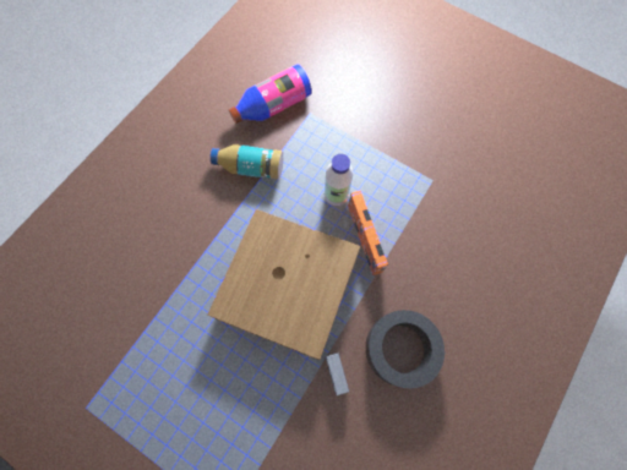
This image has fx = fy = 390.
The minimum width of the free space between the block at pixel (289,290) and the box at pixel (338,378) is 0.8 centimetres.
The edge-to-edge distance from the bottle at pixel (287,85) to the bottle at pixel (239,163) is 5.0 centimetres.
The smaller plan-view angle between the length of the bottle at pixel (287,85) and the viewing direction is 57 degrees.
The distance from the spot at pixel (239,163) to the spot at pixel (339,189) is 18.8 centimetres.
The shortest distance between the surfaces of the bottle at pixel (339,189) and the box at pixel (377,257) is 0.8 centimetres.
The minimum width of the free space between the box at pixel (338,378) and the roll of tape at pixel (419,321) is 4.4 centimetres.
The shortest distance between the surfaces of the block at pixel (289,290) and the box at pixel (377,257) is 1.5 centimetres.
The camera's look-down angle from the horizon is 72 degrees.
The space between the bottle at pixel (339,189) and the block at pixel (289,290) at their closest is 7.5 centimetres.
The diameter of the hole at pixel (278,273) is 2.1 centimetres.
